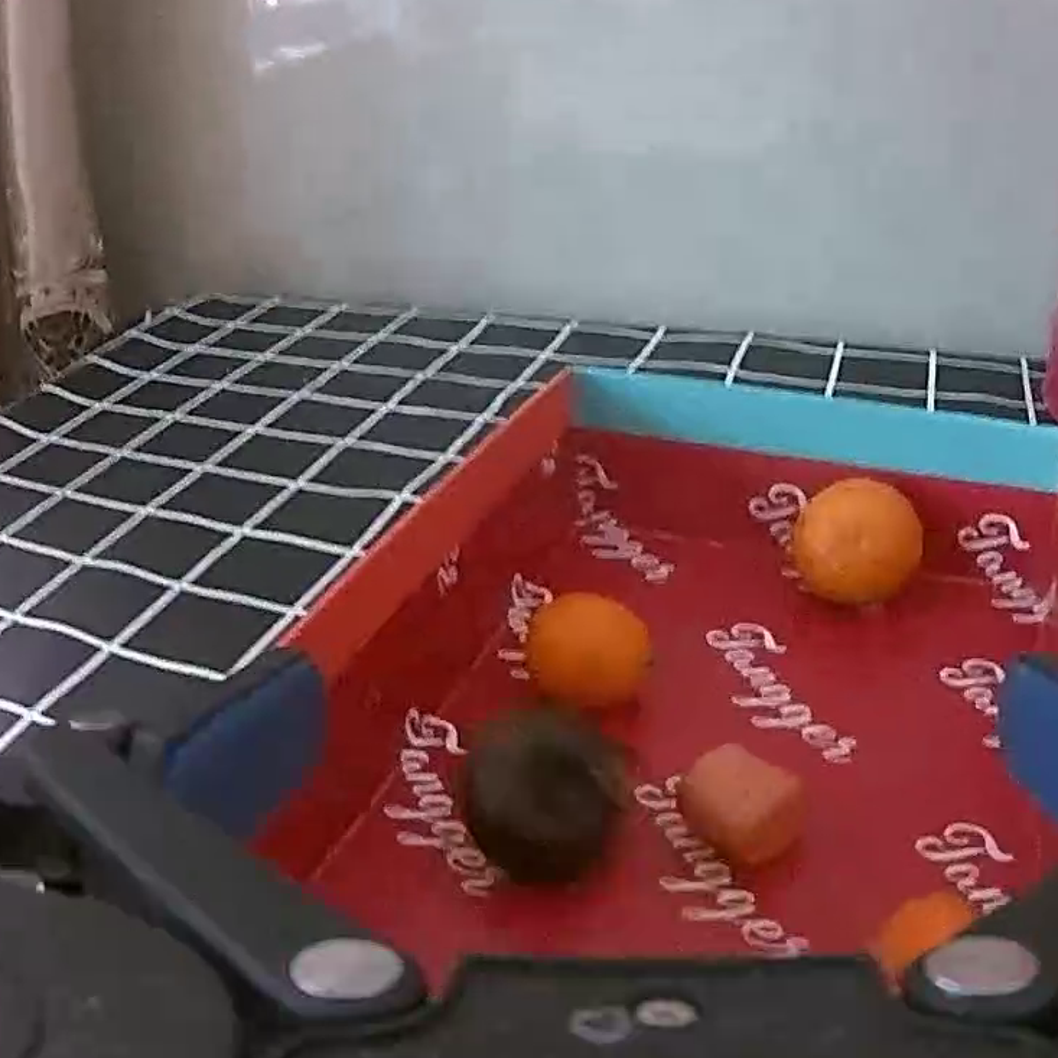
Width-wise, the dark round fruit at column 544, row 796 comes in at 4 centimeters.
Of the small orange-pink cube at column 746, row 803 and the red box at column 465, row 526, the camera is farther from the red box.
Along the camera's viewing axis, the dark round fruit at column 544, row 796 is 21 centimeters out.
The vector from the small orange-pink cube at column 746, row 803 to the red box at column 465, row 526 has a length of 11 centimeters.
